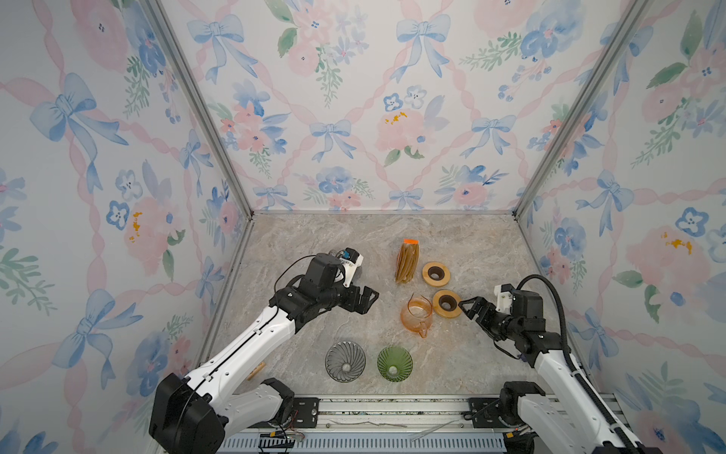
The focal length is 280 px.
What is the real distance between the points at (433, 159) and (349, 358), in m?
0.78
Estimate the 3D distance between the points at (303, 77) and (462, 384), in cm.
102.6
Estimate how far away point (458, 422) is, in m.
0.75
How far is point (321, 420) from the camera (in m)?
0.75
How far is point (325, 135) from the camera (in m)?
1.01
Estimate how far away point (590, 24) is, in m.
0.77
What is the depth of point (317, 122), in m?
0.98
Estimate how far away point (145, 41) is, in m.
0.71
